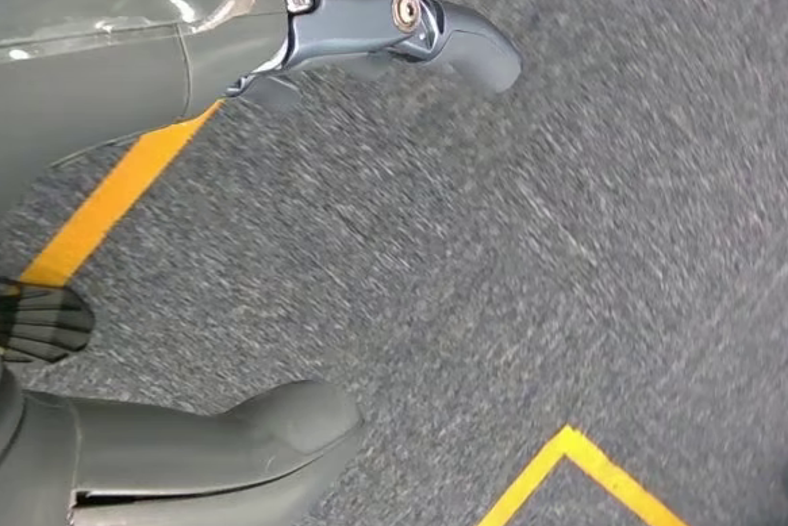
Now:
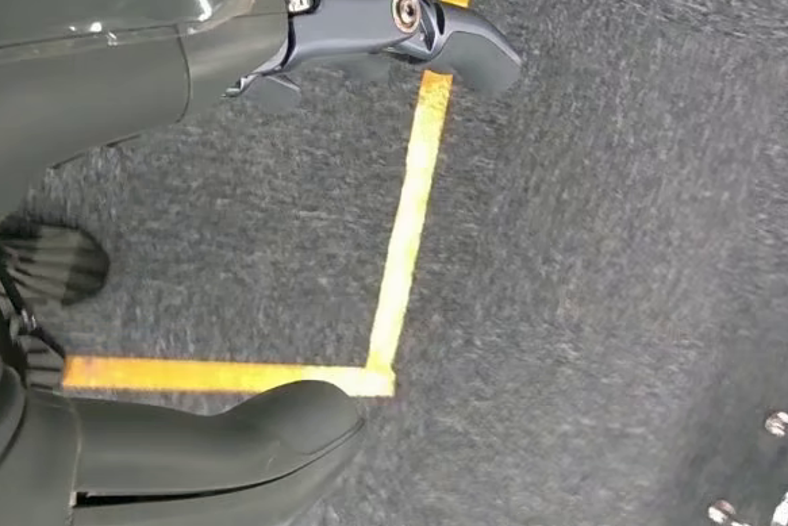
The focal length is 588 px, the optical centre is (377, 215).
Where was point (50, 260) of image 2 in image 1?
[34, 320]
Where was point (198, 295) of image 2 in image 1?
[181, 350]
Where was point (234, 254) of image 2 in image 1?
[217, 309]
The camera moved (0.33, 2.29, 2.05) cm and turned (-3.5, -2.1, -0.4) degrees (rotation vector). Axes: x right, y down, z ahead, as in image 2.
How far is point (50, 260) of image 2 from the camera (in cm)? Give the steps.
Match in image 1: (34, 320)
Lens distortion: small
Corrected for the turn = (34, 320) rotated by (3.5, 2.1, 0.4) degrees = (65, 279)
Parallax in y = 279 - 260 = 19 px
Pixels from centre = 279 - 215 = 64 px
Depth = (focal length * move down - pixels from centre * move ahead) / parallax = (588 * 2.29 - 64 * 2.05) / 19 = (1346.52 - 131.2) / 19 = 1215.32 / 19 = 64.0 cm
